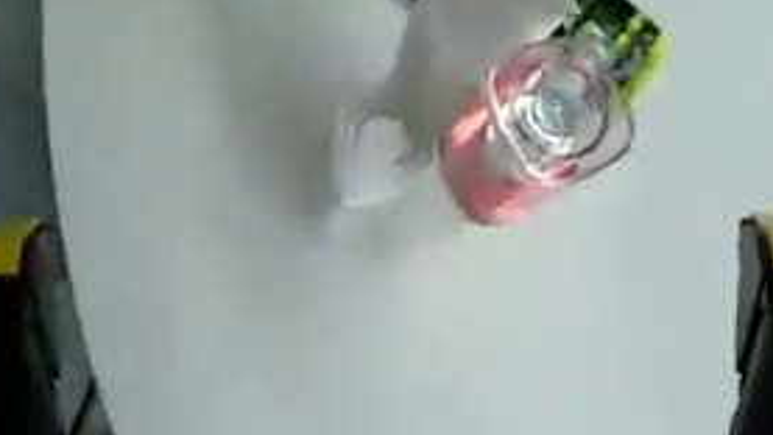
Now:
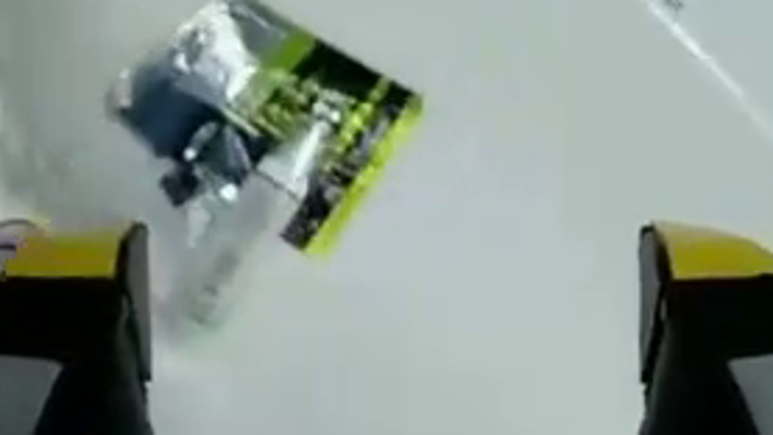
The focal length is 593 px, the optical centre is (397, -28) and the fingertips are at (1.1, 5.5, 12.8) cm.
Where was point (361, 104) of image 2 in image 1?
[623, 31]
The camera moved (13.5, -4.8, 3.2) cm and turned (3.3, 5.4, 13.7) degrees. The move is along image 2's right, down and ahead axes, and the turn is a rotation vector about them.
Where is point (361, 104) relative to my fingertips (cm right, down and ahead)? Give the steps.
Match in image 1: (623, 31)
Lens distortion: small
Corrected for the turn = (623, 31) rotated by (-3.3, -5.4, -13.7) degrees = (574, 16)
Shift in x = 574 - 361 = 213 px
Pixels from centre = 574 - 397 = 177 px
Depth = (focal length * move right - pixels from centre * move ahead) / shift = (593 * 13.5 - 177 * 3.2) / 213 = (8005.5 - 566.4) / 213 = 7439.1 / 213 = 34.9 cm
Right of the camera ≈ -2.2 cm
Down from the camera ≈ 7.9 cm
Offset = (right, down, depth) - fingertips = (-2.2, 7.9, 34.9) - (1.1, 5.5, 12.8) = (-3.3, 2.4, 22.1) cm
Between the fingers? no
